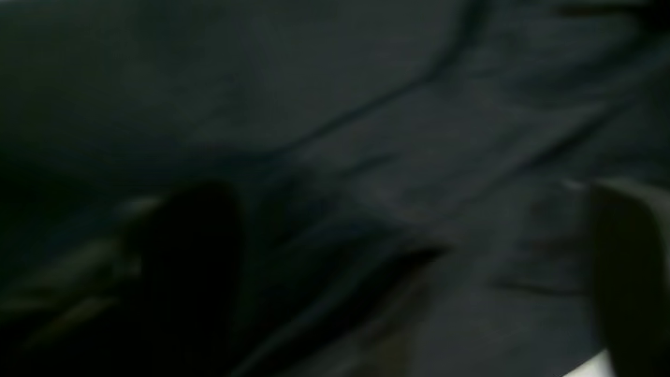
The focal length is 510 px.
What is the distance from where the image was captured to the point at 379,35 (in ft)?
0.62

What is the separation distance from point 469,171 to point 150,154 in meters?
0.12

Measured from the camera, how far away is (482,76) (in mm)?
200

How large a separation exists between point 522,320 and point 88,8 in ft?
0.64

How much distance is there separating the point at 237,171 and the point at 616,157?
171mm

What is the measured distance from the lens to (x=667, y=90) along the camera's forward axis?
230 mm

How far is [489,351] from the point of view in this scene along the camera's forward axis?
21.3 centimetres

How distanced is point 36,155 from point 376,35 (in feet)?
0.37

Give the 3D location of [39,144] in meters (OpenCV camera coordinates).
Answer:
(-0.084, -0.012, 0.166)

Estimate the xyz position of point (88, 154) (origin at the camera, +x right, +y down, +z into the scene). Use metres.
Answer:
(-0.073, -0.009, 0.169)

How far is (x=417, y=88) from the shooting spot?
0.19m

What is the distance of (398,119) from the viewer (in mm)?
193

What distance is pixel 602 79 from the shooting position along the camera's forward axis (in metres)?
0.22

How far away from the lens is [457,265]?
8.11 inches

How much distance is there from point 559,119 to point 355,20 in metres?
0.10

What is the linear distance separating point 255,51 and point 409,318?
11.4 centimetres

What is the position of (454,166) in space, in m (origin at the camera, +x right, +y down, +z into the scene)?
(0.048, -0.009, 0.200)

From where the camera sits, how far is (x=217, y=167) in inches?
7.06
